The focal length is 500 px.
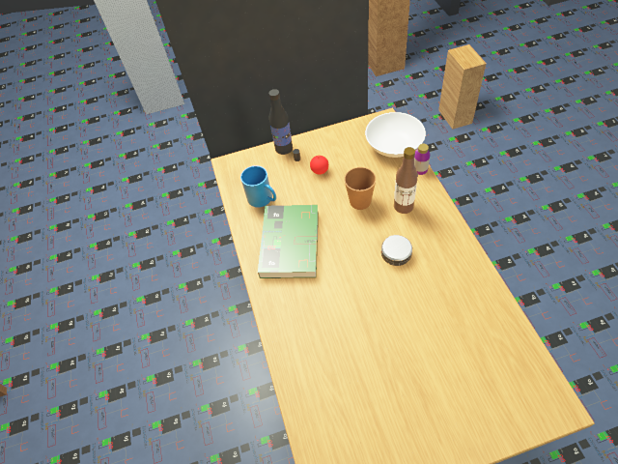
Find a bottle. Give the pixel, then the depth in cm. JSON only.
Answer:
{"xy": [422, 159], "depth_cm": 149.7}

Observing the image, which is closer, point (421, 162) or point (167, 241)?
point (421, 162)

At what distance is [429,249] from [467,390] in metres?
0.396

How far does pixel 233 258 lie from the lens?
98.06 inches

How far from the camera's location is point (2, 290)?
250.2cm

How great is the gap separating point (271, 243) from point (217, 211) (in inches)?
52.34

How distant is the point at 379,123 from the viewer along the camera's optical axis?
1651mm

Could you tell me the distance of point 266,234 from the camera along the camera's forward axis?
1.431 meters

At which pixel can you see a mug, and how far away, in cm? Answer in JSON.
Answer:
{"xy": [259, 191], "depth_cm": 147.8}

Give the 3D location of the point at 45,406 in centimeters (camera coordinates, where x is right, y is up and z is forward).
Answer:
(-111.6, -73.9, 213.6)

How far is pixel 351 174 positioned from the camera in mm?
1464

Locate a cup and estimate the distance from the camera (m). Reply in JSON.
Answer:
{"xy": [360, 183], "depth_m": 1.496}

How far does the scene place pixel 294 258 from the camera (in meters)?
1.375

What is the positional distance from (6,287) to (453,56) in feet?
8.415

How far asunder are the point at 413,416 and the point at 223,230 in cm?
166.9

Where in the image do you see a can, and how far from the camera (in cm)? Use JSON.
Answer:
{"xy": [396, 250], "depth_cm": 135.7}

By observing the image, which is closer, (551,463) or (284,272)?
(284,272)

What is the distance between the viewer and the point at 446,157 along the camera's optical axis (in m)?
2.759

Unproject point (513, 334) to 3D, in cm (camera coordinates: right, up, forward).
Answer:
(50.5, -25.4, 122.6)

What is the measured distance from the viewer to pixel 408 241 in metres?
1.372
